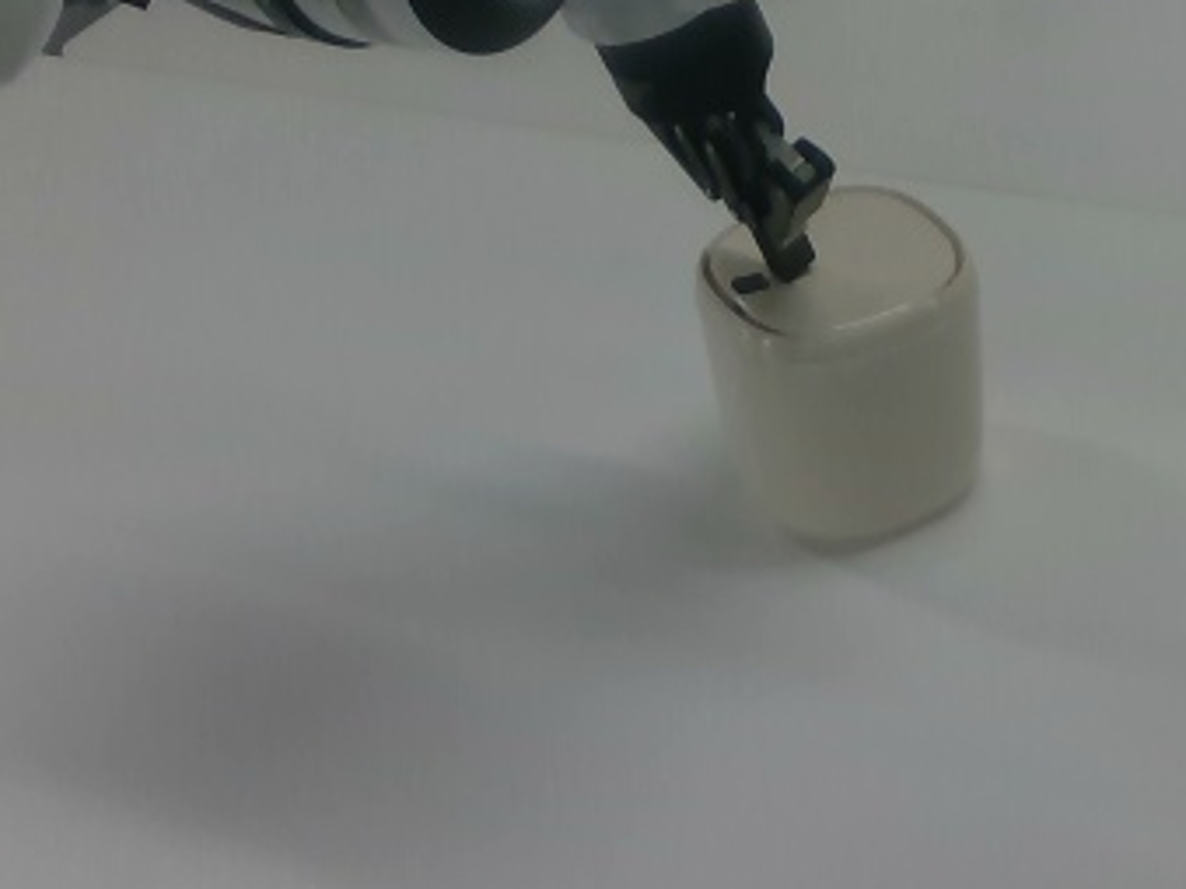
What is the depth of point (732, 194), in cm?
99.7
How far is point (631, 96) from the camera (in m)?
0.950
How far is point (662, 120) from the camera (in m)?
0.950
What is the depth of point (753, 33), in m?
0.942
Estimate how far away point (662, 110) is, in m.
0.944
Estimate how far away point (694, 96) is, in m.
0.937
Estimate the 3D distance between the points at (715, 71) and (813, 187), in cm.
7.3
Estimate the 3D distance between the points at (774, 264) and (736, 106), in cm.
11.9
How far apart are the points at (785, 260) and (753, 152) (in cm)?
9.5
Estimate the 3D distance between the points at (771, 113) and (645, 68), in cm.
6.5
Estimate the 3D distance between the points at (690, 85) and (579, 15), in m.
0.060
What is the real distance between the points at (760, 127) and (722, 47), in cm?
4.8
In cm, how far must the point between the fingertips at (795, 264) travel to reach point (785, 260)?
1.7
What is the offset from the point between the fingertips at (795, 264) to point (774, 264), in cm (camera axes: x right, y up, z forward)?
-1.1, 0.0, -1.4
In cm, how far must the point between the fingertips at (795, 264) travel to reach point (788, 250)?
2.6
